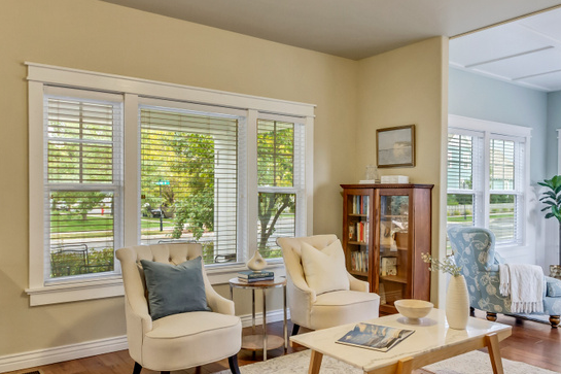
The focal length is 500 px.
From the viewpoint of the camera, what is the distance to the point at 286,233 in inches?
194

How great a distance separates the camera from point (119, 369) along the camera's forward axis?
3.53 meters

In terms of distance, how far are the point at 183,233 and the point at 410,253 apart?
6.75 feet

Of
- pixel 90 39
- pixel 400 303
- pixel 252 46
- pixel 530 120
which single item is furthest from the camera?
pixel 530 120

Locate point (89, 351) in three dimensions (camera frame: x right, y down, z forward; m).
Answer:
(-1.45, 1.26, 3.83)

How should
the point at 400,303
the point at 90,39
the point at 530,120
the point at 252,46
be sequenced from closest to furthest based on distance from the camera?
the point at 400,303
the point at 90,39
the point at 252,46
the point at 530,120

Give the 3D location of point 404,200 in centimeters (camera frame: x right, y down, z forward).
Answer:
(116, 13, 459)

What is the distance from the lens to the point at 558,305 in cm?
444

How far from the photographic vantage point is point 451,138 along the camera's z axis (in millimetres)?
6017

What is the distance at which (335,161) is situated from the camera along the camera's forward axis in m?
5.25

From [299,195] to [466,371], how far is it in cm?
232

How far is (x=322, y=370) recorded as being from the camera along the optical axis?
11.2ft

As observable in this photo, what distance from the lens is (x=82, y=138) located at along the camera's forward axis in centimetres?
386

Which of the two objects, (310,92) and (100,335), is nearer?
(100,335)

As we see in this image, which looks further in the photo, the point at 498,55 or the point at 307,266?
the point at 498,55

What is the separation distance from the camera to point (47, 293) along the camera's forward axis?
364cm

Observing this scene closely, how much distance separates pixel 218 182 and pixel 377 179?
1612 millimetres

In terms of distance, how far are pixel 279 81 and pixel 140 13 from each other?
1.42 metres

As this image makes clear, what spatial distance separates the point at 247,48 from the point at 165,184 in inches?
58.8

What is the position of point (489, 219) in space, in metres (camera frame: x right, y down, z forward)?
(2.71, 0.43, 6.31)

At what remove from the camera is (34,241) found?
11.8ft

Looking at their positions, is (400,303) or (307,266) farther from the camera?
(307,266)

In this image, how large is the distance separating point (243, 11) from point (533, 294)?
11.6 feet
